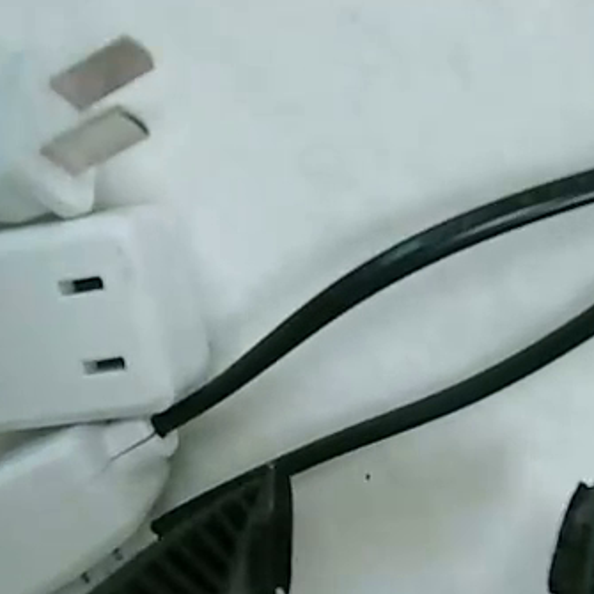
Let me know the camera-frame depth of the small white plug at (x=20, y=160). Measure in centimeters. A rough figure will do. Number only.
13
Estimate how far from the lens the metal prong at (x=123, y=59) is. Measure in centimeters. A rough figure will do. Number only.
13
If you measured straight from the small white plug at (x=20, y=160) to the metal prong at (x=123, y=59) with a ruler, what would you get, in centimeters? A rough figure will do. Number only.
2
